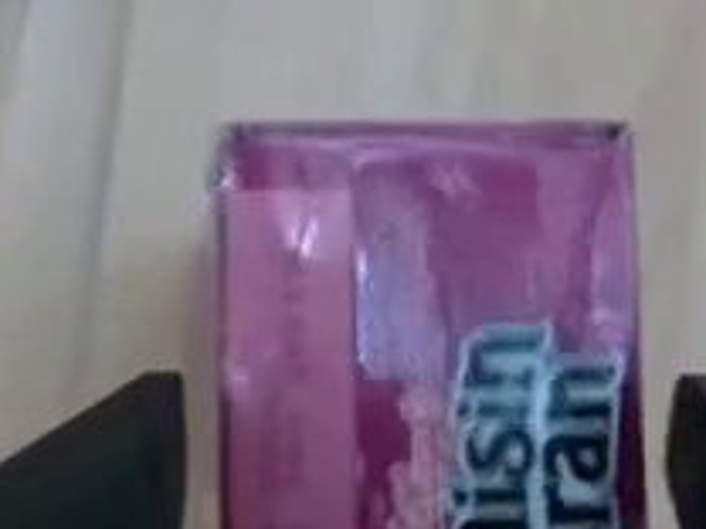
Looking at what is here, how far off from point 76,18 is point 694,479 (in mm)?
209

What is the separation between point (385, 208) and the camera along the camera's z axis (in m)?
0.10

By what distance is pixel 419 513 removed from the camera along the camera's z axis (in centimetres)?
9.6

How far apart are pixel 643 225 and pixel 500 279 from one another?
0.15m

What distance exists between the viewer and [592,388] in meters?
0.10

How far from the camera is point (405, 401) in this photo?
0.317 feet

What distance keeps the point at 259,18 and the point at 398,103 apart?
0.03 m

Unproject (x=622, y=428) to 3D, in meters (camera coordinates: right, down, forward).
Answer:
(0.024, 0.015, 0.098)

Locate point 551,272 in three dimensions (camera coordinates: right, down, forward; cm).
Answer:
(1.8, 0.1, 9.9)

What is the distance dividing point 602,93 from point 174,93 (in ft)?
0.30

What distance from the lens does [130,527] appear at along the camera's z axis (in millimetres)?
82

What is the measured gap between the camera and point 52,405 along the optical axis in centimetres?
25.5

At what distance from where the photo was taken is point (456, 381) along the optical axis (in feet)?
0.32

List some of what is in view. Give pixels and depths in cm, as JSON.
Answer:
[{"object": "pink Raisin Bran carton", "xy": [429, 469], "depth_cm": 9.6}]

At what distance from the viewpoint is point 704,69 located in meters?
0.24
